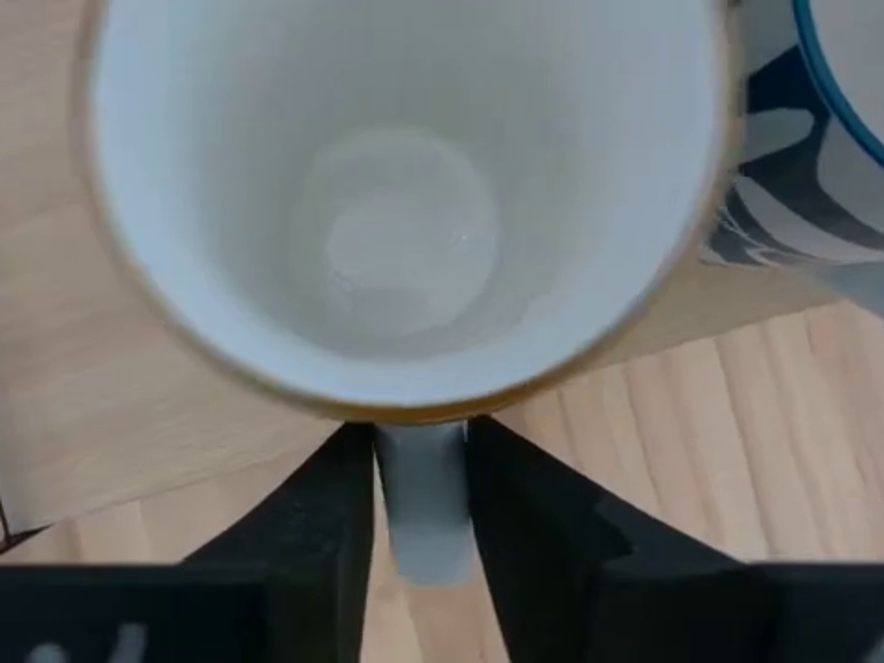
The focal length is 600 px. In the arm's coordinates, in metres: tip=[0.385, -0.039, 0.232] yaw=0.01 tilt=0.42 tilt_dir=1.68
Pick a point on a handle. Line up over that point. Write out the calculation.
Handle: pixel (420, 450)
Spot straight below the gripper: (428, 434)
Offset right in the image ~ -0.002 m
Offset up in the image ~ -0.001 m
Image right, in the arm's axes = (cos(yaw), sin(yaw)) = (cos(0.01), sin(0.01)) = (1.000, 0.010)
Image up, in the arm's axes = (-sin(yaw), cos(yaw)) = (-0.010, 1.000)
Move = offset right * image right + offset up * image up = -0.002 * (1.000, 0.010) + (-0.001) * (-0.010, 1.000) = (-0.002, -0.001) m
Target = tip + move = (0.385, -0.039) + (-0.002, -0.001) = (0.383, -0.040) m
Length of the move = sqrt((-0.002)**2 + (-0.001)**2) = 0.002 m
Lined up before the move (within 0.02 m)? 0.002 < 0.02, so yes
